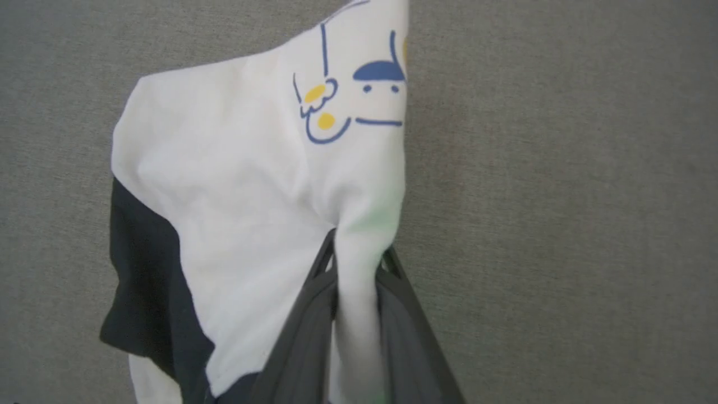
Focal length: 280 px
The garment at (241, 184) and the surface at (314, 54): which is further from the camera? The more distant is the garment at (241, 184).
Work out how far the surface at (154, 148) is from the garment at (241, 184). Approximately 5.4 cm.
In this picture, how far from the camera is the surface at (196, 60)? About 18.7 cm.
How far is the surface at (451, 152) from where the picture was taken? It's 17.0 cm away.
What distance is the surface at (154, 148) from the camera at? That's 13.1 cm.
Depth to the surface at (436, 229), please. 16.0 cm from the camera.
